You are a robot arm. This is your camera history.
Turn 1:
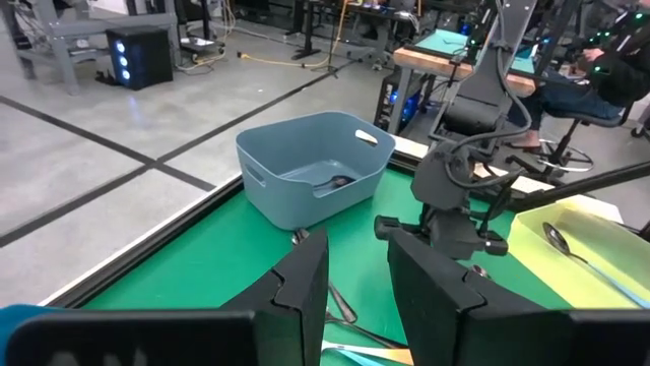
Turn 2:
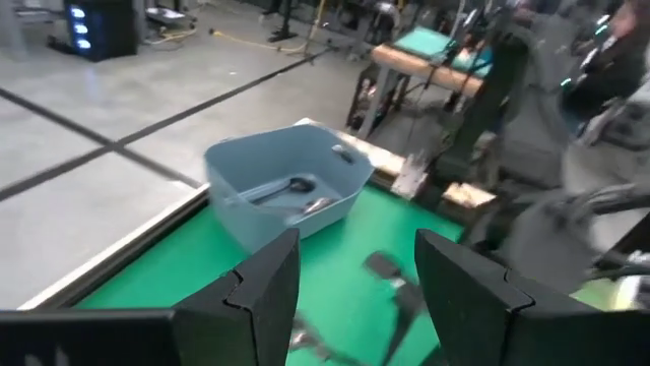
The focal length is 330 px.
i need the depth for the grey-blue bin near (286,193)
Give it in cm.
65.2
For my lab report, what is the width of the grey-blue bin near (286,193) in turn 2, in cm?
28.6
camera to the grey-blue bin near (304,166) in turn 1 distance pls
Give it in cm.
70.0
